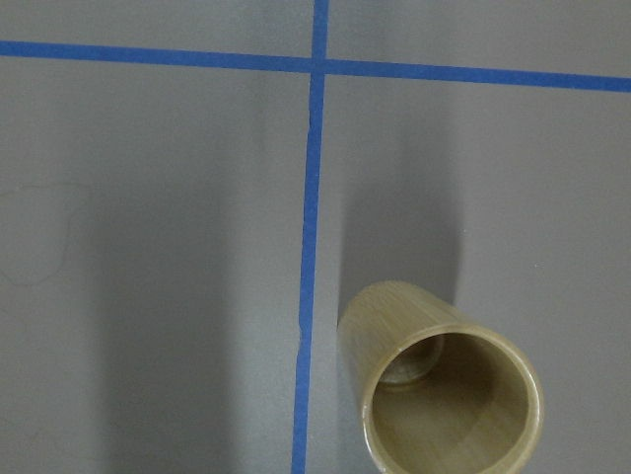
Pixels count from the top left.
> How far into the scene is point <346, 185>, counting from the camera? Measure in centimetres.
32.4
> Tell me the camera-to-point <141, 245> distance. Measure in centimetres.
32.2
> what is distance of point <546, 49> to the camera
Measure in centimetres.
32.2
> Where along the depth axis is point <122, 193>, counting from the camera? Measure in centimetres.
31.9
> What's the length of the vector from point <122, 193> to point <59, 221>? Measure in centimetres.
4.9
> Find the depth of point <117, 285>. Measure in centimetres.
32.4
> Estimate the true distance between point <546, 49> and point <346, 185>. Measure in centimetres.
17.1
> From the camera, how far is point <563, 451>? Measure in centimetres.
34.5
